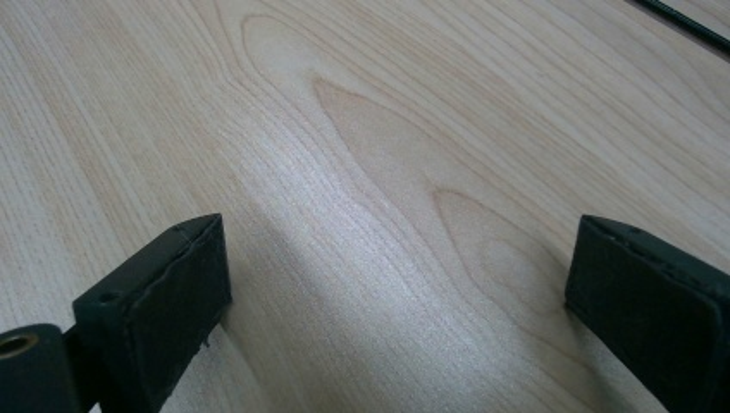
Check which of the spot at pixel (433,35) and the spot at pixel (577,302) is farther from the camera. The spot at pixel (433,35)
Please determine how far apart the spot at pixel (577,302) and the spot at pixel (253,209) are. 9.0cm
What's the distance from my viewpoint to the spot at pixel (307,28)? 14.0cm
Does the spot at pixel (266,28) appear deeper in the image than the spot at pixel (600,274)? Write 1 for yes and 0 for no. 1
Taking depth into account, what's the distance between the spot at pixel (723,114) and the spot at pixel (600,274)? 9.3cm
